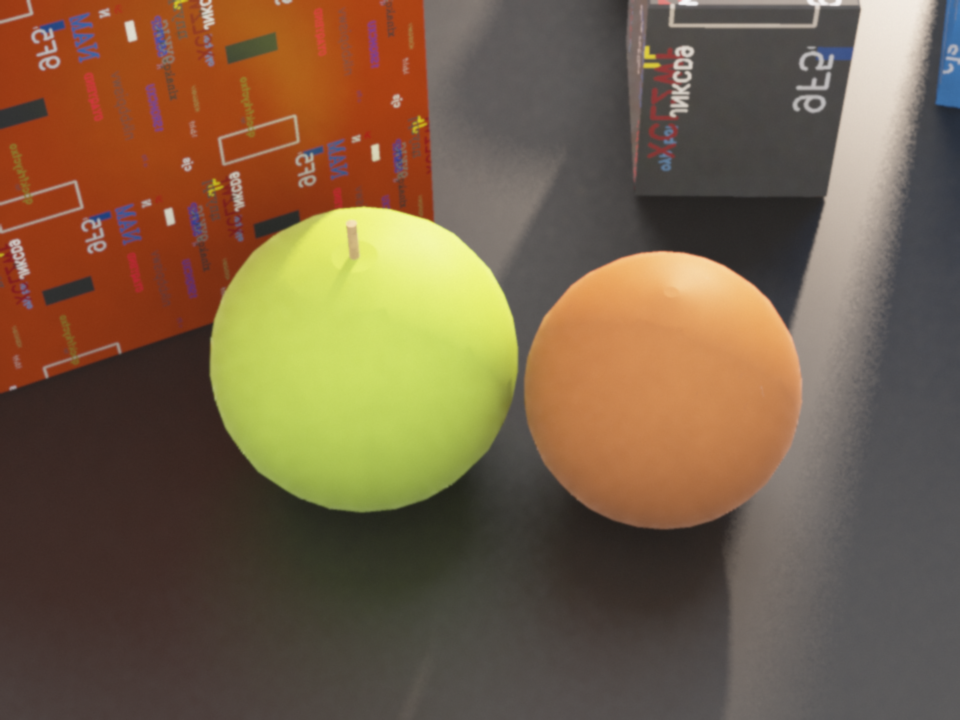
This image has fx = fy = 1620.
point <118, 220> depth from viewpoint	41.8 centimetres
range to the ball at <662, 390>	36.0 centimetres
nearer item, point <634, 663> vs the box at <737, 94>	Point <634, 663>
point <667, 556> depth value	40.0 centimetres
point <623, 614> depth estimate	38.9 centimetres
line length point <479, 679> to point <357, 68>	15.9 centimetres
